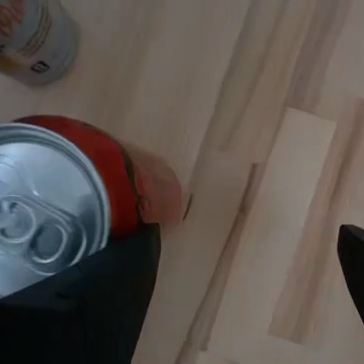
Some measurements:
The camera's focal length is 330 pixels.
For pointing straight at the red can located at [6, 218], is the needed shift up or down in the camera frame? Up.
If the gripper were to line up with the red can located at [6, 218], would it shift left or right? Left.
